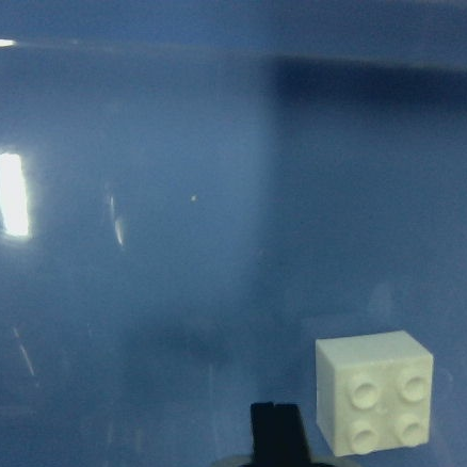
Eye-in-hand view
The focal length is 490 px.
Q1. Could you tell me the width of the block at [375, 375]?
[A] 3.6 cm
[B] 1.8 cm
A1. A

